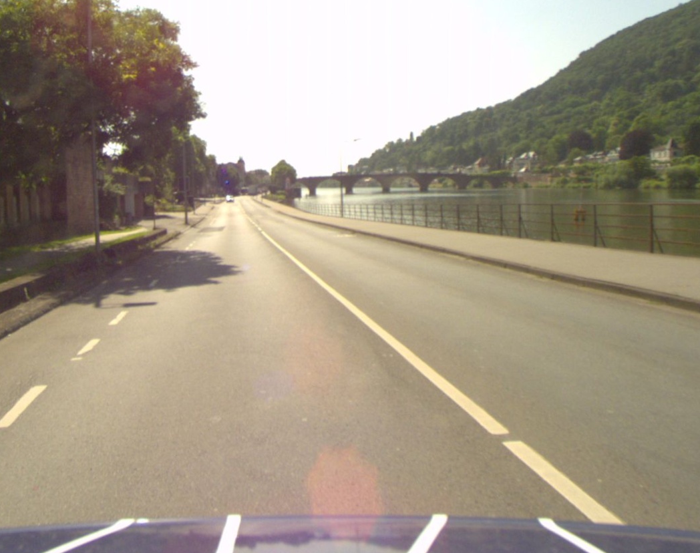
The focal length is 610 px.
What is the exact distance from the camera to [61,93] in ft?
45.3

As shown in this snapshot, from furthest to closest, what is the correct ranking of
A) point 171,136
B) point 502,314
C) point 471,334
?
point 171,136 → point 502,314 → point 471,334

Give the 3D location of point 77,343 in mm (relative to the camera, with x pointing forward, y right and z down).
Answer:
(7362, -3501, 876)

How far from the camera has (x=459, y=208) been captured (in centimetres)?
2471

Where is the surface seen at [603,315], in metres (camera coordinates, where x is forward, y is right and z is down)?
(9.40, 3.37, 0.49)

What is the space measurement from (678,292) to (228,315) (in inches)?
274

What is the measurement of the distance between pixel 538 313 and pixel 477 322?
4.19 feet

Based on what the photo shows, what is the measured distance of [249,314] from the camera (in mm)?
9159

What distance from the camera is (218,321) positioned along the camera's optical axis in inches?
339

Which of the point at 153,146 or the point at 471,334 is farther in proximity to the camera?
the point at 153,146

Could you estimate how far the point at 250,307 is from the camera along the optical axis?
975cm

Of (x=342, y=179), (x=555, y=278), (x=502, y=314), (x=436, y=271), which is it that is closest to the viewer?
(x=502, y=314)

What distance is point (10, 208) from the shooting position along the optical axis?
21.1 meters

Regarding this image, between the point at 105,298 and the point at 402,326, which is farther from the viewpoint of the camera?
the point at 105,298

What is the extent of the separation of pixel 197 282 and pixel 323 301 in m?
3.87

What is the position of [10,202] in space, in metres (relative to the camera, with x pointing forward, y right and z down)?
(21.16, -13.06, -2.76)

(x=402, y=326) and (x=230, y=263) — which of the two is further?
(x=230, y=263)

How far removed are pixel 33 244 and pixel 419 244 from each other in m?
14.1

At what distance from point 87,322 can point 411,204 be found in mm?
23325

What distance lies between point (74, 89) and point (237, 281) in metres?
6.77

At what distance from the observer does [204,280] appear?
13.3 m

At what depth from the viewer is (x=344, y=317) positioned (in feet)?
29.1

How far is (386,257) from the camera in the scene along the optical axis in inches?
703
